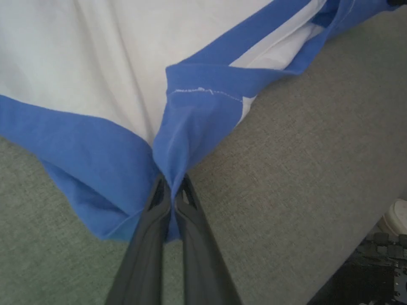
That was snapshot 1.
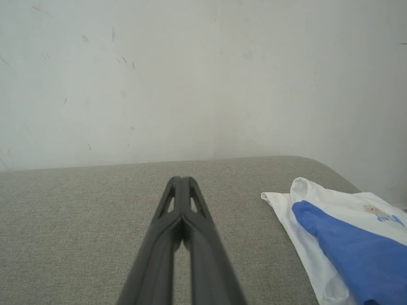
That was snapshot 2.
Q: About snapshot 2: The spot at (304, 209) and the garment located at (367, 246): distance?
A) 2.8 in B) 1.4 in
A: A)
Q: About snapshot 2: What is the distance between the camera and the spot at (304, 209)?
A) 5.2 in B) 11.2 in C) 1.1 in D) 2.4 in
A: B)
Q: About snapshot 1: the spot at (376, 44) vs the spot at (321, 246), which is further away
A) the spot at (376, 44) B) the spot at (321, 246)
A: A)
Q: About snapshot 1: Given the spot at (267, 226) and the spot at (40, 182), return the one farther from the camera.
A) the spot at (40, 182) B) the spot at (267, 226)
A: B)
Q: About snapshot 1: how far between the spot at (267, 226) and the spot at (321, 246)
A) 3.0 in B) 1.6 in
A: B)
